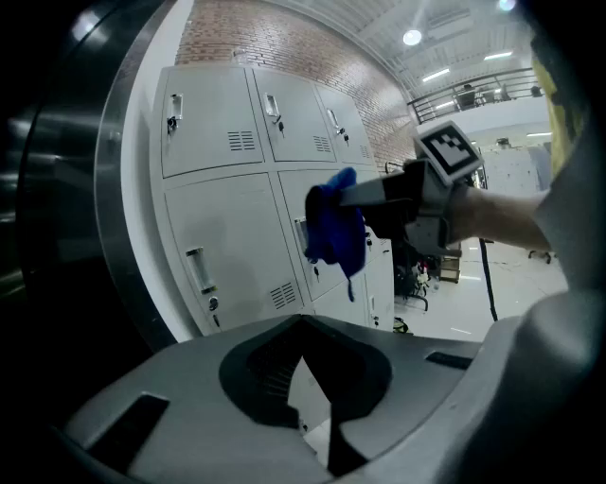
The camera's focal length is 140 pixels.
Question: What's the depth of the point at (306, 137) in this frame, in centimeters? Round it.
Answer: 43 cm.

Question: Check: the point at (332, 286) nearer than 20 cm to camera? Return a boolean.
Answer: False

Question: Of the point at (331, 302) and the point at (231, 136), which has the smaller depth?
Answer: The point at (231, 136).

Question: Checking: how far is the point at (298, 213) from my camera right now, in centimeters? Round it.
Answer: 42 cm.

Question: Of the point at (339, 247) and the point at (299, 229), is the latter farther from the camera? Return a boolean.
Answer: True

